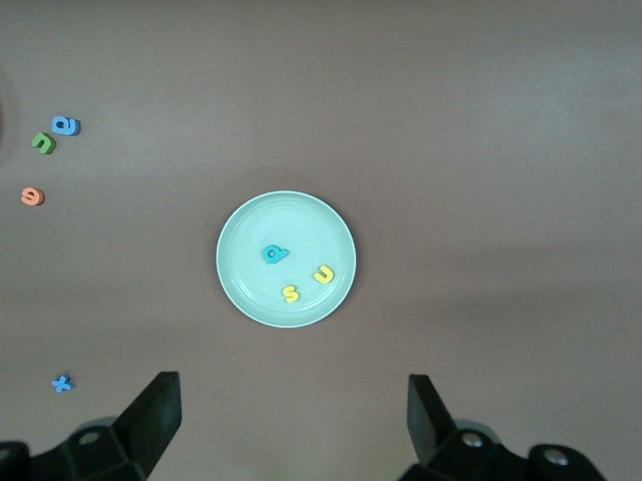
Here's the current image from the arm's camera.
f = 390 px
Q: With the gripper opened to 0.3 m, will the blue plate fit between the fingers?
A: yes
